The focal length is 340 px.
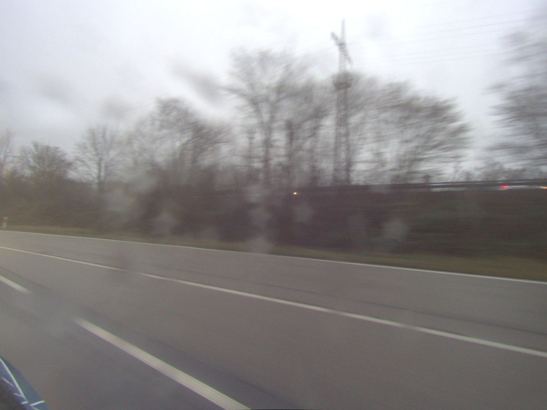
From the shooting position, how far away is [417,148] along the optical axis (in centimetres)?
2777

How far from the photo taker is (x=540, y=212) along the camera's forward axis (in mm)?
10956

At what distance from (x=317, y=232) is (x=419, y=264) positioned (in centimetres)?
729

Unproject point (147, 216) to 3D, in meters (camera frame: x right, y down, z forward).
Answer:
(-9.26, 0.83, 25.40)

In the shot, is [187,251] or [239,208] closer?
[187,251]

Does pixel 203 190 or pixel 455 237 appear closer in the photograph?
pixel 455 237

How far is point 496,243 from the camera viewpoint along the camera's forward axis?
37.3 feet

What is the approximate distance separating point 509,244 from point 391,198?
5.47 metres

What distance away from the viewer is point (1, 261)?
10.1 meters

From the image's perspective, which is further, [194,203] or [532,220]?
[194,203]

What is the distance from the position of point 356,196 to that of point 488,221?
542 cm

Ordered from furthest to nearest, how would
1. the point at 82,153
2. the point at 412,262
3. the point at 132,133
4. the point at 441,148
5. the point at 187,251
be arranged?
the point at 82,153, the point at 132,133, the point at 441,148, the point at 187,251, the point at 412,262

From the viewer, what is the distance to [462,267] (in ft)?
26.3

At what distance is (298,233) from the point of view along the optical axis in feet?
55.6

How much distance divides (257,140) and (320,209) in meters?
8.41

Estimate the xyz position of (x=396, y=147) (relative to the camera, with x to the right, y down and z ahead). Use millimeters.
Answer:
(11199, -5103, 30872)

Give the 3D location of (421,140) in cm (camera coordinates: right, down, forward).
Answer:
(1195, -501, 2720)

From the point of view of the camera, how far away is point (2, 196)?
42.4m

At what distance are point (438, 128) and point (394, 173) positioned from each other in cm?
610

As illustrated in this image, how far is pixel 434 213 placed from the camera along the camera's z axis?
43.6 ft

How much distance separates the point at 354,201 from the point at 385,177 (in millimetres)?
17942

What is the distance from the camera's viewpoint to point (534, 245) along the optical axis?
10.6 m

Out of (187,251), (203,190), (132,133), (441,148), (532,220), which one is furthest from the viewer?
(132,133)
